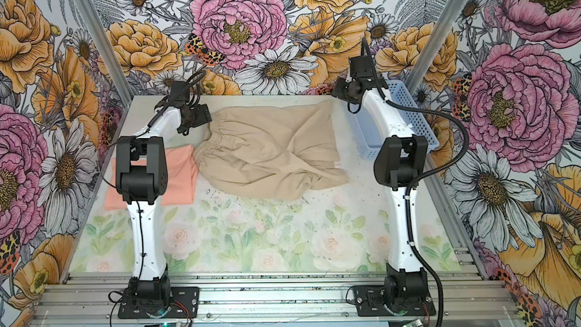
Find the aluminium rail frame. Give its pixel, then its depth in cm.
(68, 297), 81.1 cm
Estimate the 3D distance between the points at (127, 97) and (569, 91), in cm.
137.1
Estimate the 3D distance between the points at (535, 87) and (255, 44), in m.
0.806
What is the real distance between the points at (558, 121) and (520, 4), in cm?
31.2
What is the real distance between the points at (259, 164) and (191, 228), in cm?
29.5
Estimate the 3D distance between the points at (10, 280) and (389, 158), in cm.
91.5
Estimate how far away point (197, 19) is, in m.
1.004
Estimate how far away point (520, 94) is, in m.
0.737
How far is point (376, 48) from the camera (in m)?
1.100
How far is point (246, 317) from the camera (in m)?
0.743
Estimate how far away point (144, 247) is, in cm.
62.9
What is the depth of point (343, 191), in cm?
98.0
